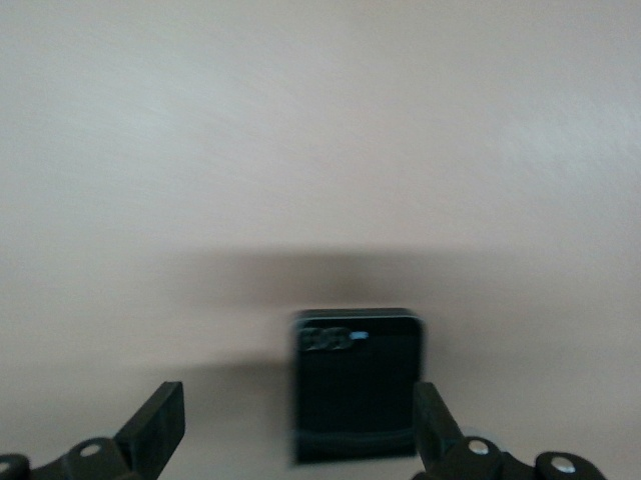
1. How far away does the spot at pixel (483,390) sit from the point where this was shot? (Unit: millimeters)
roughly 233 millimeters
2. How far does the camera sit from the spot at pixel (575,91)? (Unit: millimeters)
roughly 217 millimeters
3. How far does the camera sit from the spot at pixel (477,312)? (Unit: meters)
roughly 0.226 meters
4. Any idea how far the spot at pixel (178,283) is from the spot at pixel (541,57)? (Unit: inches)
roughly 9.1 inches
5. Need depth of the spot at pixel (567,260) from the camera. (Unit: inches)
roughly 9.0 inches
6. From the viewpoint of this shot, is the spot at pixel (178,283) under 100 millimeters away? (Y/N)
N
